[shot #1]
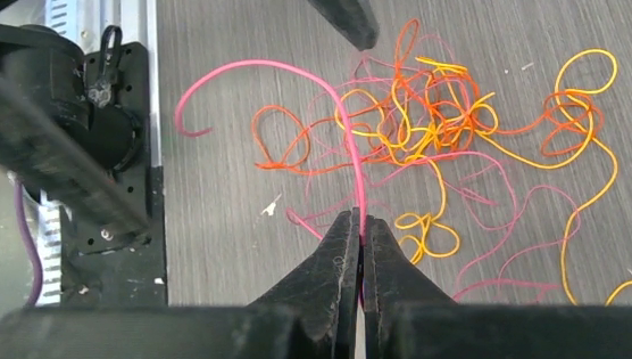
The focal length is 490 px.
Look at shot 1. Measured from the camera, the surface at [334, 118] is 43.0 centimeters away.
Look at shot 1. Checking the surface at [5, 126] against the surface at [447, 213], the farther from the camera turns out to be the surface at [447, 213].
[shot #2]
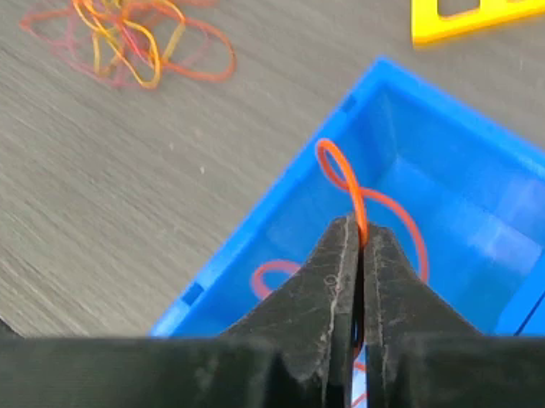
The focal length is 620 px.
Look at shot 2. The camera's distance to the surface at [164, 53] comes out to 53.8 centimeters.
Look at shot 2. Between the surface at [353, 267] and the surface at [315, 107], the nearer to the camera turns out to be the surface at [353, 267].
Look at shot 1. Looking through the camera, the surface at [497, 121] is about 38.7 centimeters away.
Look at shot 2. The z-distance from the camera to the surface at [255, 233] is 34.5 centimeters.
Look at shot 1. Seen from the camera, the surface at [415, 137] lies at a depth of 40.4 centimeters.
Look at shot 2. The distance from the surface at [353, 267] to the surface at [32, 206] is 45.8 centimeters.
